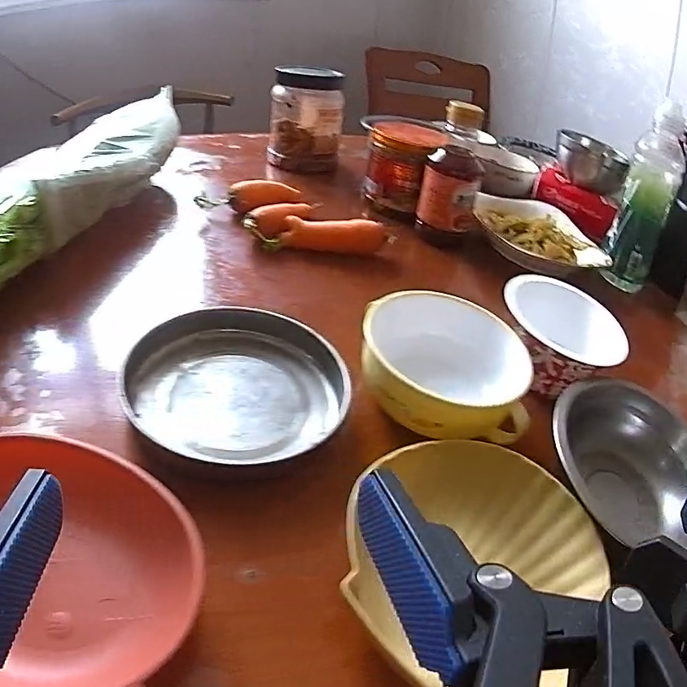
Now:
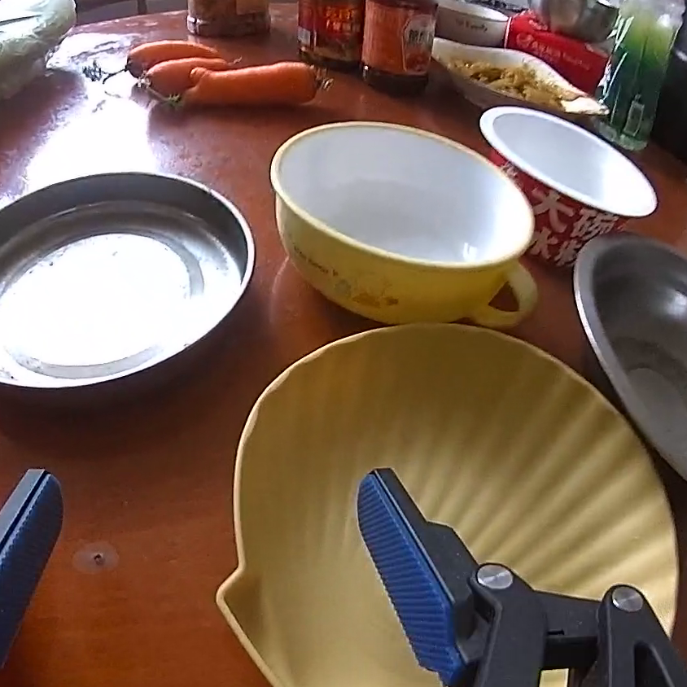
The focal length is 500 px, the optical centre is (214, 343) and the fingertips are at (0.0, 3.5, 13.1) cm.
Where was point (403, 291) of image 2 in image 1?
[443, 419]
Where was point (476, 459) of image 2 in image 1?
[483, 525]
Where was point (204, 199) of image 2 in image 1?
[311, 340]
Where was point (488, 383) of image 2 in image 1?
[493, 479]
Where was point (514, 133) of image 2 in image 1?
[529, 301]
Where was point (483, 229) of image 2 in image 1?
[498, 378]
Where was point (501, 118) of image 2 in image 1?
[521, 287]
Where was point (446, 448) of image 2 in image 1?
[465, 517]
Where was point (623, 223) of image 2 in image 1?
[598, 371]
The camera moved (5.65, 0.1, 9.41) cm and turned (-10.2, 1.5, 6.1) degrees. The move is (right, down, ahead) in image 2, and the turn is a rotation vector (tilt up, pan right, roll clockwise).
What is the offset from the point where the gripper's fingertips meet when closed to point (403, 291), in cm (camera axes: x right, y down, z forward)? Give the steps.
In image 1: (443, 419)
Lens distortion: too large to triangulate
Depth ≈ 16.2 cm
Right of the camera ≈ 6.5 cm
Down from the camera ≈ -1.8 cm
Offset = (right, down, depth) - fingertips = (6.5, -1.8, 16.2) - (0.0, 3.5, 13.1) = (6.5, -5.3, 3.1) cm
Is that point where the fingertips would close? no
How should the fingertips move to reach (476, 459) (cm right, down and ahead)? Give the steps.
In image 1: (483, 525)
Lens distortion: too large to triangulate
Depth ≈ 14.8 cm
Right of the camera ≈ 8.8 cm
Down from the camera ≈ 3.9 cm
Offset = (right, down, depth) - fingertips = (8.8, 3.9, 14.8) - (0.0, 3.5, 13.1) = (8.8, 0.4, 1.7) cm
Is that point where the fingertips would close? no
